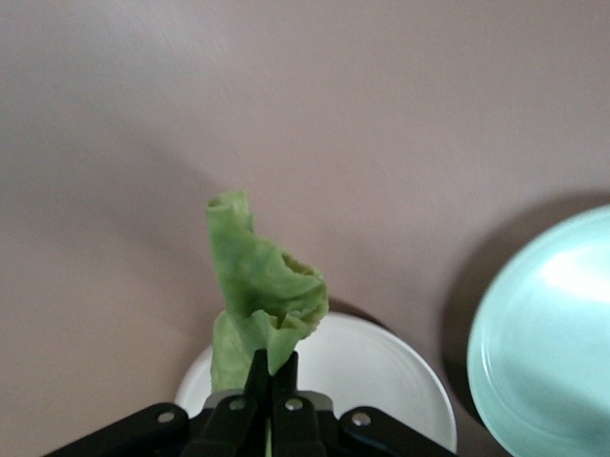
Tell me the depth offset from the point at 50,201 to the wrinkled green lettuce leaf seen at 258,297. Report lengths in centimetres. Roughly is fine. about -14 centimeters
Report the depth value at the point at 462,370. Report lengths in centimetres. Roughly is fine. about 29 centimeters
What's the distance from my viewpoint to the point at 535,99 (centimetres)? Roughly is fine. about 26 centimeters
